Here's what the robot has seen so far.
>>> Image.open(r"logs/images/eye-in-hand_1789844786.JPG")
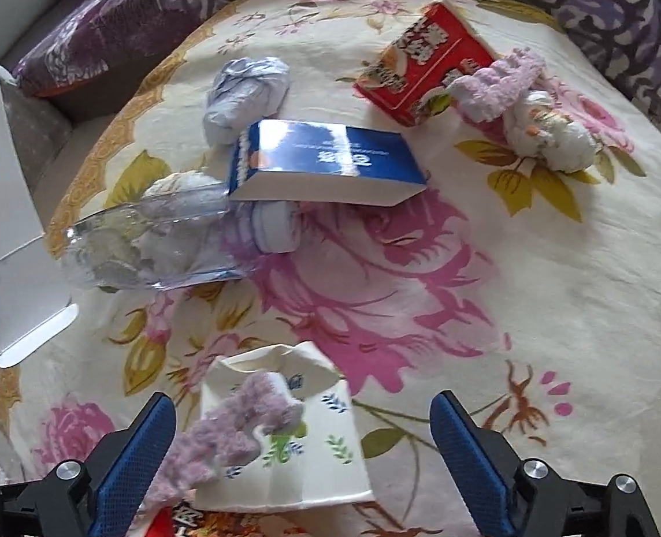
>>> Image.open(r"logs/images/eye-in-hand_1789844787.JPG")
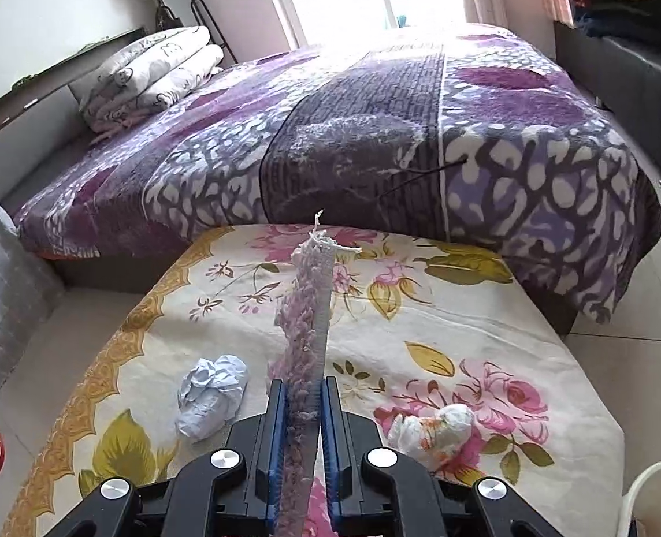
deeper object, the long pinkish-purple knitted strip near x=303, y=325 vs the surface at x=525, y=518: the long pinkish-purple knitted strip near x=303, y=325
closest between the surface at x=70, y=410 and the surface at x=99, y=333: the surface at x=70, y=410
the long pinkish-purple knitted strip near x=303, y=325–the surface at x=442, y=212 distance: 13.8 inches
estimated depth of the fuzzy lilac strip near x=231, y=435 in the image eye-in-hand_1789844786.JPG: 5.0 inches
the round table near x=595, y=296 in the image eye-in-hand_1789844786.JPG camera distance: 6.0 inches
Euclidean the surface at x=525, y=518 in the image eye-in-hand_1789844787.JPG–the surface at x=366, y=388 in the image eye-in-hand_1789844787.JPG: 9.9 inches
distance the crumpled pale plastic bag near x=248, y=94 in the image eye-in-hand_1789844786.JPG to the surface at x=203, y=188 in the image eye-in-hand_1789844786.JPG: 3.3 inches
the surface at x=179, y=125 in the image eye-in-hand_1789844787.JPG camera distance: 36.7 inches
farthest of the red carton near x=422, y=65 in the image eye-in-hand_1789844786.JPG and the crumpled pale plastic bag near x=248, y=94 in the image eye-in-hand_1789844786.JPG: the crumpled pale plastic bag
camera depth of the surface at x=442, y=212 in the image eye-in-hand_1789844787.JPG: 16.7 inches
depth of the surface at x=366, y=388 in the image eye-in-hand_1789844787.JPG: 11.6 inches
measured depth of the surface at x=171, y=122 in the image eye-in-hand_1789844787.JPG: 42.2 inches
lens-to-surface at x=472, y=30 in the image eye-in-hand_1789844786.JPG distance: 6.8 inches
